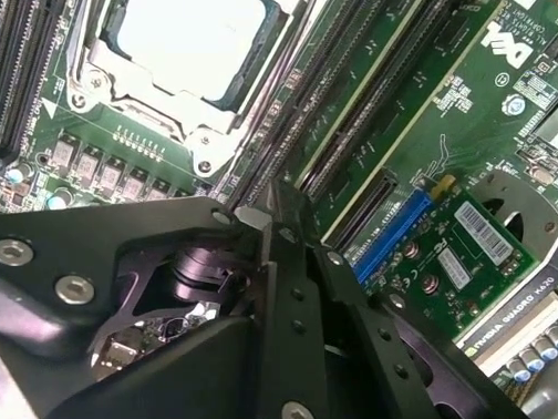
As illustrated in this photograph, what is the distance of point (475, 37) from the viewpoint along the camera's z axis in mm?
136

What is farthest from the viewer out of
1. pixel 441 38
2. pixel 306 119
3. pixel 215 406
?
pixel 306 119

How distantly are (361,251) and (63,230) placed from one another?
14.8 cm

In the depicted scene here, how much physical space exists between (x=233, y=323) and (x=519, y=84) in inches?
5.90

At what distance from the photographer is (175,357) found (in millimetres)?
72

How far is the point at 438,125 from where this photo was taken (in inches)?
7.08

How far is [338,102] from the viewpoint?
17.2cm

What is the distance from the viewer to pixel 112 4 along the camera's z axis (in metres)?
0.152

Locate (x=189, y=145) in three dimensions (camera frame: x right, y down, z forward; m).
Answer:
(-0.036, -0.026, 0.177)

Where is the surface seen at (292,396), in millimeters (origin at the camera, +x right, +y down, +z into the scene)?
(2, 29, 68)

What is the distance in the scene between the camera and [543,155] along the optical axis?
18.6 centimetres

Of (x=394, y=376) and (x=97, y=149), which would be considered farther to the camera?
(x=97, y=149)

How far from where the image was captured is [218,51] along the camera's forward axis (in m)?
0.158

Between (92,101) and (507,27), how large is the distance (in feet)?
0.515

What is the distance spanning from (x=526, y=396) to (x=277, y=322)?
8.68 inches

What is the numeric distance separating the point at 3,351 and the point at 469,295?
0.128 meters

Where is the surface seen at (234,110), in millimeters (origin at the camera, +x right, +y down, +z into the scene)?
(-17, -38, 170)

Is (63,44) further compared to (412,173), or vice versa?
(412,173)

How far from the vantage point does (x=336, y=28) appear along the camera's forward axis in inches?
6.33

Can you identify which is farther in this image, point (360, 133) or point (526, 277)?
point (360, 133)

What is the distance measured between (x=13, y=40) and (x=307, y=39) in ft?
0.357

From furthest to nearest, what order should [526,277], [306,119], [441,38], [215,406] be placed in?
[306,119], [441,38], [526,277], [215,406]

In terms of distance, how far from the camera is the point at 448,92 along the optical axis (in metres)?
0.175
